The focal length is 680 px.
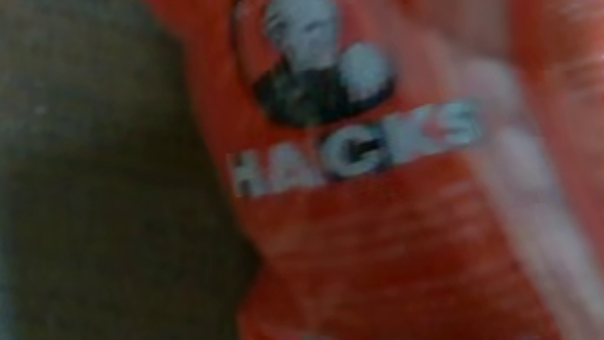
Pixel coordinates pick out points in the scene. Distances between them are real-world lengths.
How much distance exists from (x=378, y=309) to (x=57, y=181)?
5.5 cm

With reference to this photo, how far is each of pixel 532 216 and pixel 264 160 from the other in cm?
3.4

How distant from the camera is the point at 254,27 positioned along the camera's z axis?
3.33 inches

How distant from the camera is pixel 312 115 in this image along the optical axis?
83mm

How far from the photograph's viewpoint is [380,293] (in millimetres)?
85

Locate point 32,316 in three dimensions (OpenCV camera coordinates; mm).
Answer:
(-40, 22, 110)

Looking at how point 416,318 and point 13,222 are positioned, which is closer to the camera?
point 416,318

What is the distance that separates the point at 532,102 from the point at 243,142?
3.6cm

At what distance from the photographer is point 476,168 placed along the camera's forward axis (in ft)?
0.26

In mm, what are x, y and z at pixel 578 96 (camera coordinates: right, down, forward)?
(35, -9, 80)

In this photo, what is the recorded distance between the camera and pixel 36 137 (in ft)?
0.36

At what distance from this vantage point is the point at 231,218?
0.377 ft

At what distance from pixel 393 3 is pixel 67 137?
57 millimetres

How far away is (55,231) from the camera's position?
110mm

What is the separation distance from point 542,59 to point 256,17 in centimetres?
3.6

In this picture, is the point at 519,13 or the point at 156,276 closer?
the point at 519,13

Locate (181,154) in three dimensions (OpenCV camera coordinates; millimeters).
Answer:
(-19, -2, 113)

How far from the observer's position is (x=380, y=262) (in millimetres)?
84

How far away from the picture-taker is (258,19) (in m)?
0.08

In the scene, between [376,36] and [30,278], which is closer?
[376,36]
